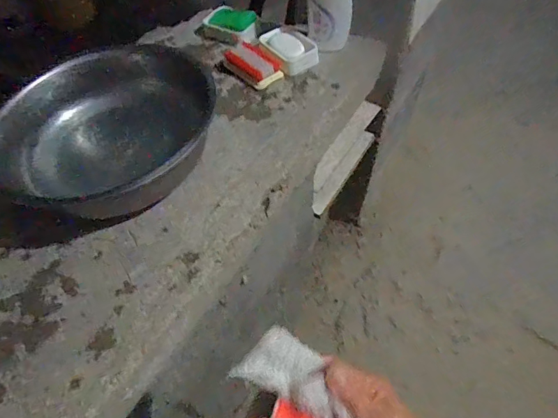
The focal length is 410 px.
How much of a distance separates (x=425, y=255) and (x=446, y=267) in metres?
0.074

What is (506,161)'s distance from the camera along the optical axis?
1.441 m

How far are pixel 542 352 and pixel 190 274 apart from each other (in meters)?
1.140

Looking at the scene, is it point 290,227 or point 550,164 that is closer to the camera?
point 290,227

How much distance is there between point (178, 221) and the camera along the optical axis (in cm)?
63.2

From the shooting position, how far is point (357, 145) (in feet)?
3.335

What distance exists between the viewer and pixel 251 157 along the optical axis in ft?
2.301

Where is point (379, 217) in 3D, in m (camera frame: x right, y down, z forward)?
(0.342, 0.027, 1.399)

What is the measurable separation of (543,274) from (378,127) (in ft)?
2.392

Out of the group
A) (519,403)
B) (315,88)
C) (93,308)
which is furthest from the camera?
(519,403)

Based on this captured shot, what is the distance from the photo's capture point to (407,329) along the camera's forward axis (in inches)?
49.81

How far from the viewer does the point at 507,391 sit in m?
1.147

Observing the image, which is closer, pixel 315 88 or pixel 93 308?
pixel 93 308

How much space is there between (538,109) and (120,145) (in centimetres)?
122.8

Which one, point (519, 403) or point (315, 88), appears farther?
point (519, 403)

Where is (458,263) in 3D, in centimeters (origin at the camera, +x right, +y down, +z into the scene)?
(58.9, 18.0, 135.3)

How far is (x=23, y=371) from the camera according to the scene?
52.3 centimetres

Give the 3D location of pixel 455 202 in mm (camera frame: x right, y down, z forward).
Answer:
(641, -24, 1495)

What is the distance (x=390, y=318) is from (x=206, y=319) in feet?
2.627

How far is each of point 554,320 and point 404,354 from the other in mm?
446

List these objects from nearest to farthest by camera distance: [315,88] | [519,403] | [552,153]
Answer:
1. [315,88]
2. [519,403]
3. [552,153]

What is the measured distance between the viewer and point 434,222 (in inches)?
55.79

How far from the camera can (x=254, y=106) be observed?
0.780 m
